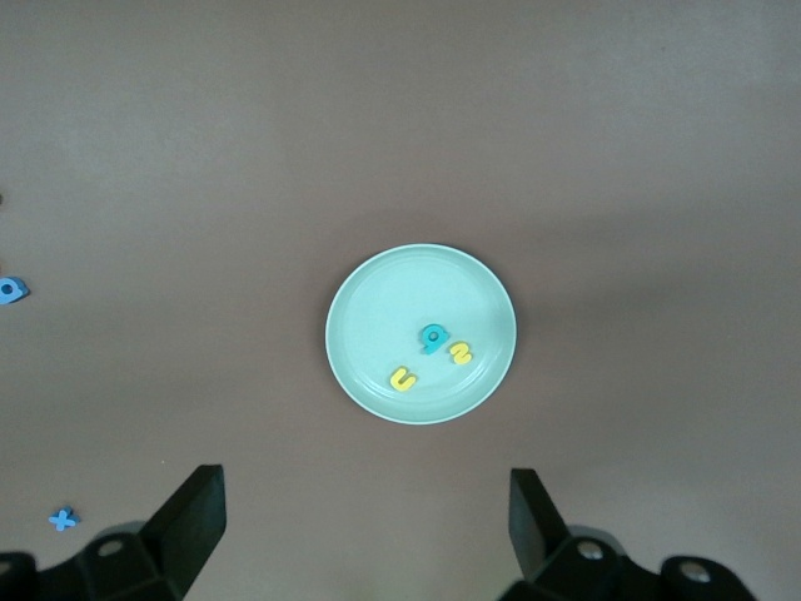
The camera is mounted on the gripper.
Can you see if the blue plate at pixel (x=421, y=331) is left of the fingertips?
no
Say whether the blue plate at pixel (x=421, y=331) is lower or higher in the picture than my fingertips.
higher
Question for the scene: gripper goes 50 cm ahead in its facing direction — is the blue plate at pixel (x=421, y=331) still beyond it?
no
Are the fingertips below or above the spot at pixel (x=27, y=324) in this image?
below
